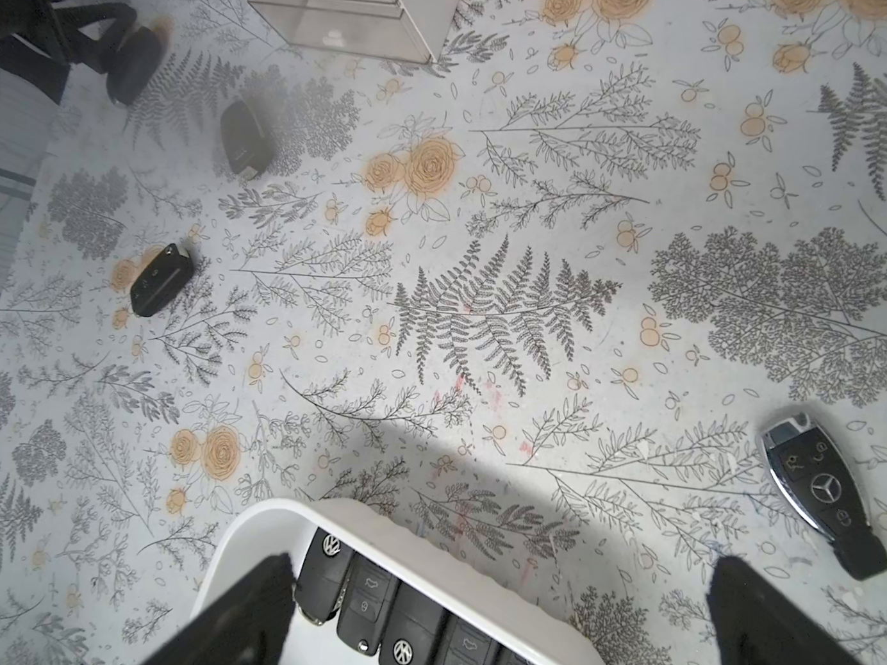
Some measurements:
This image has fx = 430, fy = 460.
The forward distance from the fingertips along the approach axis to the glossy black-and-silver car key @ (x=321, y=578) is 12.0 centimetres.
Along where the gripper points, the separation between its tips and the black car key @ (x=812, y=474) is 10.0 centimetres.
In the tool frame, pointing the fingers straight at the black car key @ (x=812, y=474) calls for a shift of 15.3 centimetres right and 6.4 centimetres down.
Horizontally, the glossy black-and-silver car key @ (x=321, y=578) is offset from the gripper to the left.
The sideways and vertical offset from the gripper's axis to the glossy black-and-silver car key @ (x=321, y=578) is 11.7 centimetres left and 16.9 centimetres down.
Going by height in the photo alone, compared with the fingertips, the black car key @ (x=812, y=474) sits higher.
